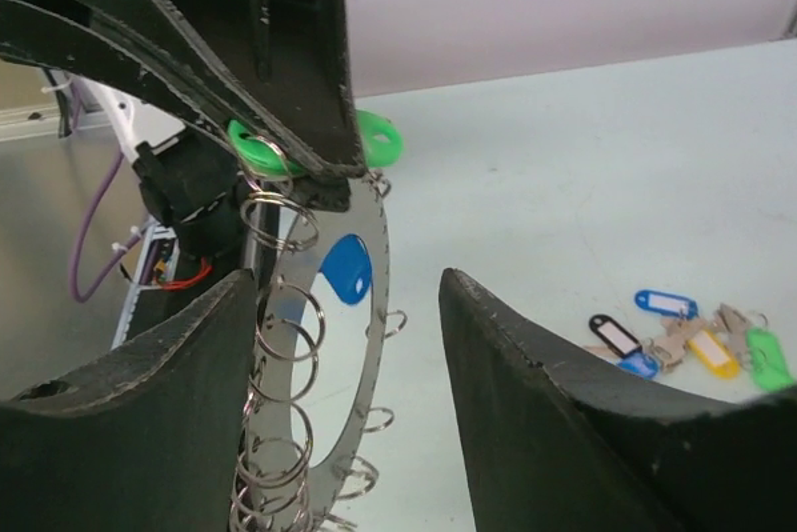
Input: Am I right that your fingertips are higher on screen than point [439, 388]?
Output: yes
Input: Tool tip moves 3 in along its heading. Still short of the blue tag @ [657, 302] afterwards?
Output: yes
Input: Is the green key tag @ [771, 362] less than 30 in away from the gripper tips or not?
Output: yes
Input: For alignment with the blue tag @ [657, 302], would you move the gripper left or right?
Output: right
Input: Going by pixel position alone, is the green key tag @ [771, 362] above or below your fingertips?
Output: below
